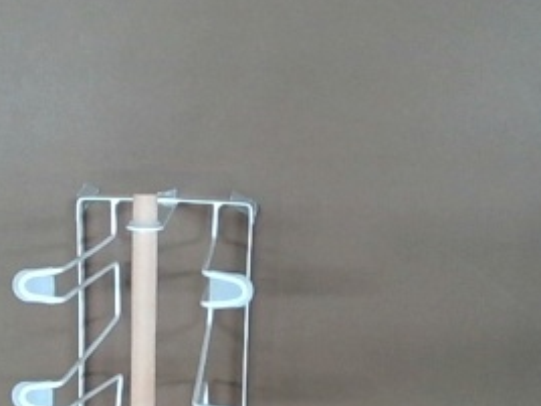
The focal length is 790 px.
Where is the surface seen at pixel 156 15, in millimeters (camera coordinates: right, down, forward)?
(-84, -136, 585)

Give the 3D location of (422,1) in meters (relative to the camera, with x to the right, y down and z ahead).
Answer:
(0.110, -0.145, 0.595)

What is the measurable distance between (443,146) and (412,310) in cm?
12.6

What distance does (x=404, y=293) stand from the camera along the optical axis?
1.997 ft

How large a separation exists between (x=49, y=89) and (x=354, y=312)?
0.285 meters

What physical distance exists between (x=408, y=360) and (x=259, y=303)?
0.126 meters

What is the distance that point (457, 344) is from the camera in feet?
2.014

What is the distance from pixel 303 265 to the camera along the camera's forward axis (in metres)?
0.603

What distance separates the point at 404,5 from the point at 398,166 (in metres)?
0.117

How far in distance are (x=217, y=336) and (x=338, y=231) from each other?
123 millimetres

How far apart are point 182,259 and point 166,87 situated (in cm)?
12.9

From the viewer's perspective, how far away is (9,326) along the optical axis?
1.945 feet

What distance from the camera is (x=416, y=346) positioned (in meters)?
0.612

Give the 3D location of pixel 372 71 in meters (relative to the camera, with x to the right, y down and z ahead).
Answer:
(0.074, -0.095, 0.596)

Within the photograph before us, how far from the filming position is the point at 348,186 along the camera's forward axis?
23.66 inches

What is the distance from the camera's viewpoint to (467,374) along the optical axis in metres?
0.616

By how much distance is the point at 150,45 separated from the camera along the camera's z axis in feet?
1.921

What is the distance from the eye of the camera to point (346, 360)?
0.610 meters
